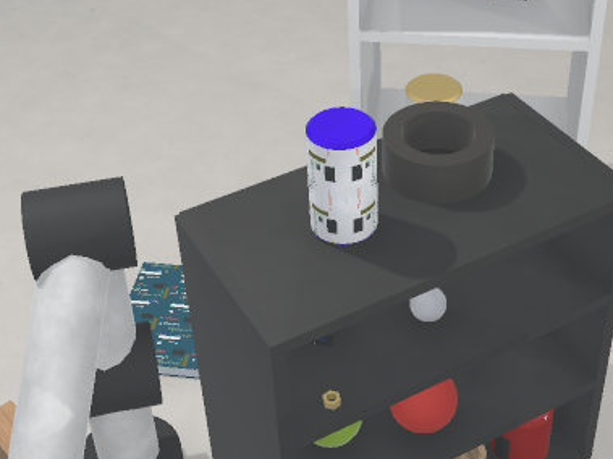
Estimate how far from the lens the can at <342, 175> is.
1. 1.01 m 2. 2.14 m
1. 1.01 m
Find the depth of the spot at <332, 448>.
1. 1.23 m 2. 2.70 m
1. 1.23 m
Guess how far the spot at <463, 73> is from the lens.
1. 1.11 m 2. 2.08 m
2. 2.08 m
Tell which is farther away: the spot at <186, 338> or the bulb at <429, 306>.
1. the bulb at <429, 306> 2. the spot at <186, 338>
2. the spot at <186, 338>
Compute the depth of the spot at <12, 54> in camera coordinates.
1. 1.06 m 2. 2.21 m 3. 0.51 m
2. 2.21 m
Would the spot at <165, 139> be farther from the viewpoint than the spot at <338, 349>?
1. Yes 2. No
1. Yes
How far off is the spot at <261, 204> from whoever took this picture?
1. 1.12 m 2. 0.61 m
1. 1.12 m
